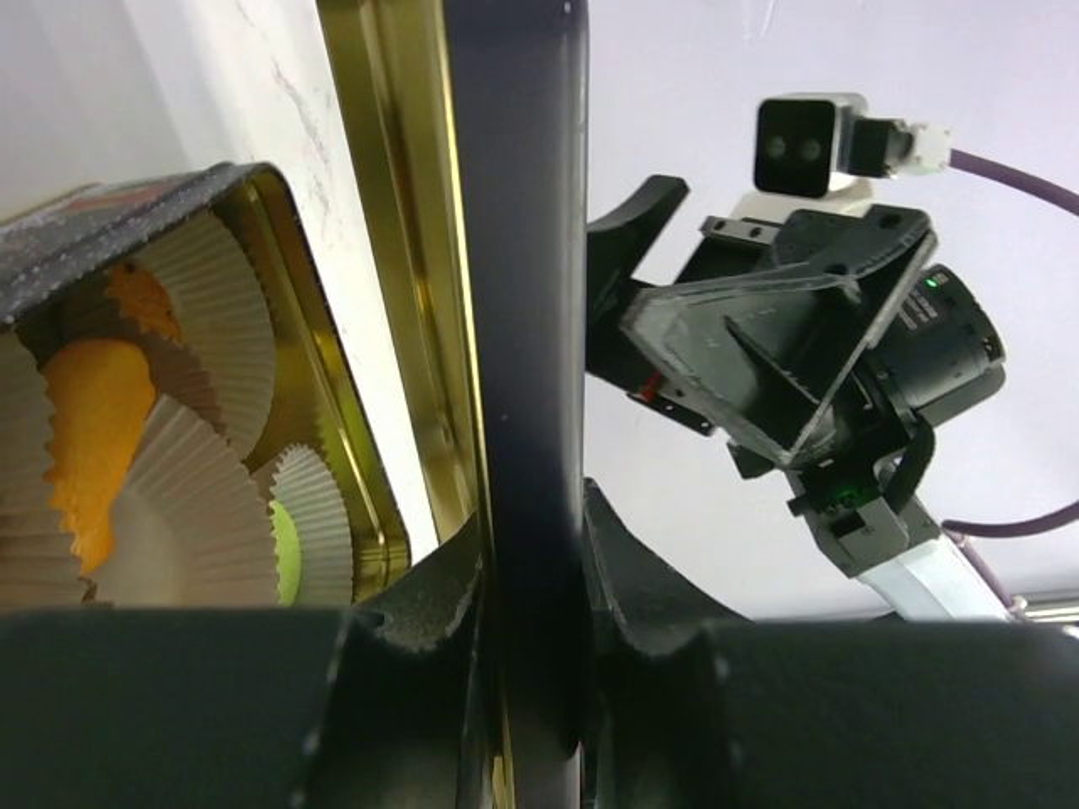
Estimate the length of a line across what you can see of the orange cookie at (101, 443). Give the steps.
Physical size: about 5.6 cm
Opposite edges: (100, 339), (104, 563)
Size in the image = sqrt((104 - 100)^2 + (563 - 339)^2) = 224 px
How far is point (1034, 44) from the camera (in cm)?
54.2
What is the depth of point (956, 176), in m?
0.595
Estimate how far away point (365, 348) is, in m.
0.419
